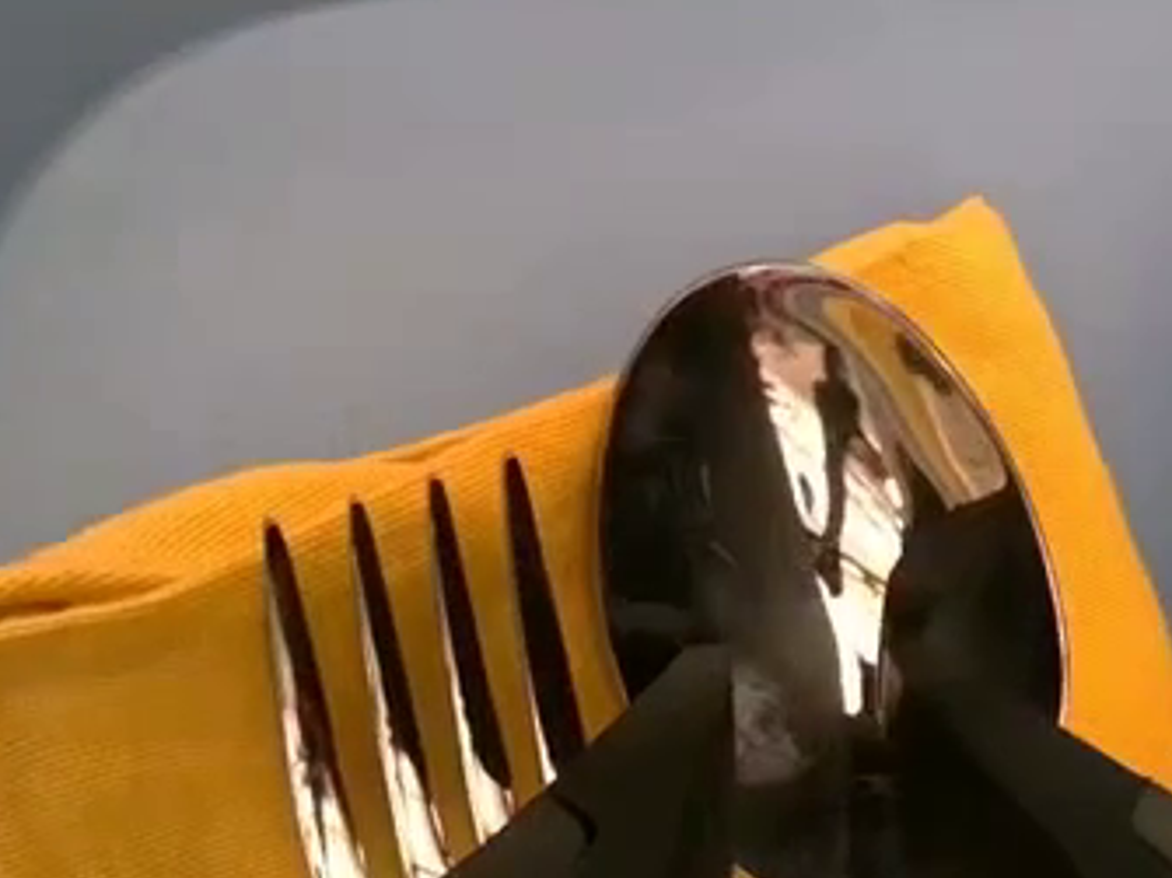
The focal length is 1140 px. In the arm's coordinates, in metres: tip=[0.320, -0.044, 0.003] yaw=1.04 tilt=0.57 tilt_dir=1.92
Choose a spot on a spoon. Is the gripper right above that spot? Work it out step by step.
Spoon: pixel (809, 466)
Spot straight below the gripper: (796, 683)
Gap right in the image ≈ -0.004 m
Gap up in the image ≈ 0.020 m
Image right, in the arm's axes = (cos(yaw), sin(yaw)) = (cos(1.04), sin(1.04)) = (0.506, 0.862)
Image up, in the arm's axes = (-sin(yaw), cos(yaw)) = (-0.862, 0.506)
Move = gap right × image right + gap up × image up = -0.004 × (0.506, 0.862) + 0.020 × (-0.862, 0.506) = (-0.019, 0.007) m
Goal = tip + move = (0.320, -0.044) + (-0.019, 0.007) = (0.301, -0.037) m
Distance to move = √((-0.019)² + 0.007²) = 0.02025 m
Lined up (within 0.02 m)? 0.02025 ≥ 0.02, so no
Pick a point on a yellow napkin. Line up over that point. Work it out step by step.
Yellow napkin: pixel (71, 729)
Spot straight below the gripper: (796, 683)
Gap right in the image ≈ -0.063 m
Gap up in the image ≈ -0.002 m
Image right, in the arm's axes = (cos(yaw), sin(yaw)) = (cos(1.04), sin(1.04)) = (0.506, 0.862)
Image up, in the arm's axes = (-sin(yaw), cos(yaw)) = (-0.862, 0.506)
Move = gap right × image right + gap up × image up = -0.063 × (0.506, 0.862) + (-0.002) × (-0.862, 0.506) = (-0.030, -0.055) m
Goal = tip + move = (0.320, -0.044) + (-0.030, -0.055) = (0.290, -0.099) m
Distance to move = √((-0.030)² + (-0.055)²) = 0.063 m
Lined up before the move (within 0.02 m)? 0.063 ≥ 0.02, so no
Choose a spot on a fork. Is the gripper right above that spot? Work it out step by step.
Fork: pixel (337, 809)
Spot straight below the gripper: (796, 683)
Gap right in the image ≈ -0.043 m
Gap up in the image ≈ -0.010 m
Image right, in the arm's axes = (cos(yaw), sin(yaw)) = (cos(1.04), sin(1.04)) = (0.506, 0.862)
Image up, in the arm's axes = (-sin(yaw), cos(yaw)) = (-0.862, 0.506)
Move = gap right × image right + gap up × image up = -0.043 × (0.506, 0.862) + (-0.010) × (-0.862, 0.506) = (-0.013, -0.042) m
Goal = tip + move = (0.320, -0.044) + (-0.013, -0.042) = (0.307, -0.086) m
Distance to move = √((-0.013)² + (-0.042)²) = 0.044 m
Lined up (within 0.02 m)? 0.044 ≥ 0.02, so no
